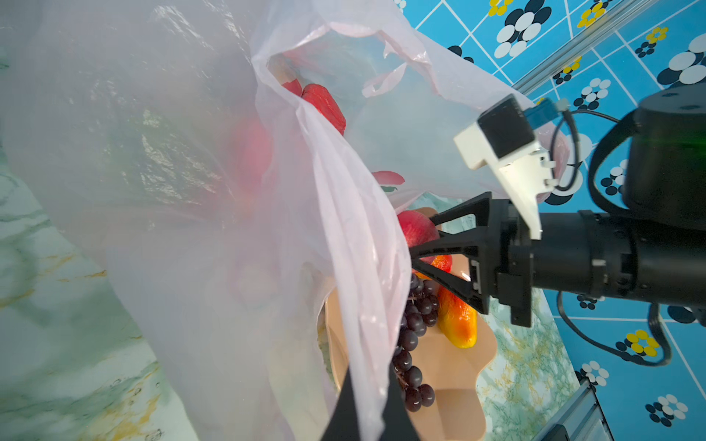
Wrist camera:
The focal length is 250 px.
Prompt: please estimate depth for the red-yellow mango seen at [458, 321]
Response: Maybe 302 mm.

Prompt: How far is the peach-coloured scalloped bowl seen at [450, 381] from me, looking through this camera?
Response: Close to 297 mm.

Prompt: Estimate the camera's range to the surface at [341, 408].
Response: 61 mm or so.

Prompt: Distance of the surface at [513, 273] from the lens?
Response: 168 mm.

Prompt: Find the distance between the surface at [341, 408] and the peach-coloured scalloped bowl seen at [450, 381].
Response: About 300 mm, straight-line.

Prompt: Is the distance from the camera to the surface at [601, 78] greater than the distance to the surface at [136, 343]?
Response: yes

